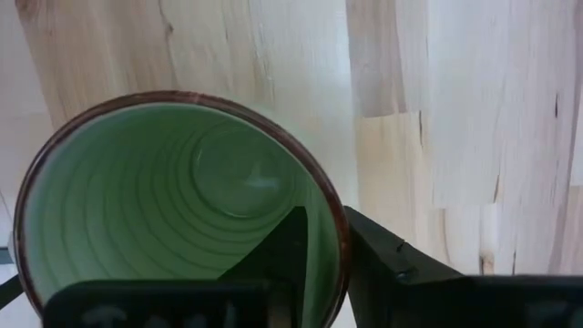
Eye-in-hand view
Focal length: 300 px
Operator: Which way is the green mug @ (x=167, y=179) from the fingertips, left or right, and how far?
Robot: Left: 7.2cm.
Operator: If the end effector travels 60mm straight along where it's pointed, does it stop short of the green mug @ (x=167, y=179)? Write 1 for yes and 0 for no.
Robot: 0
